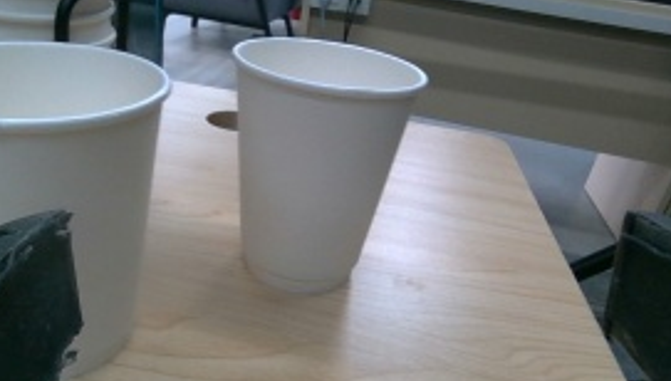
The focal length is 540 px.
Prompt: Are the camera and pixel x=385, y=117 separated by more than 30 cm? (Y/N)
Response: N.

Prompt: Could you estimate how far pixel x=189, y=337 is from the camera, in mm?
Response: About 227 mm from the camera.

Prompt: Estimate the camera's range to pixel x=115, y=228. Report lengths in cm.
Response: Depth: 17.4 cm.

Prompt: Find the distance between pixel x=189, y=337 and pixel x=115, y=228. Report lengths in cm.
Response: Around 7.4 cm, point to point.

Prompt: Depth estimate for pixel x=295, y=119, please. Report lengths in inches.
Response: Roughly 8.6 in.

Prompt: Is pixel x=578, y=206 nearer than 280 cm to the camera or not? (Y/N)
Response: Y.

